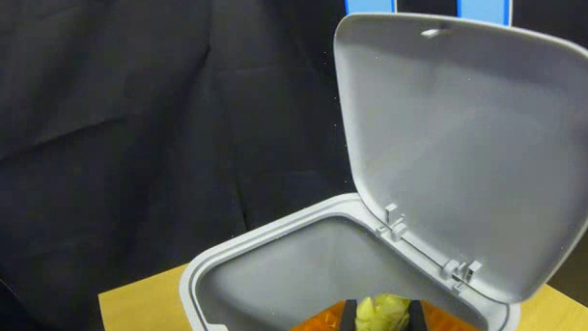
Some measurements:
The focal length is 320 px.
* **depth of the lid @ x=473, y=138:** 149 millimetres.
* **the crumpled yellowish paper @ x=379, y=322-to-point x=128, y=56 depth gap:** 595 millimetres.
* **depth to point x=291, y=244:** 277 millimetres.
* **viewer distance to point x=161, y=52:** 660 millimetres.
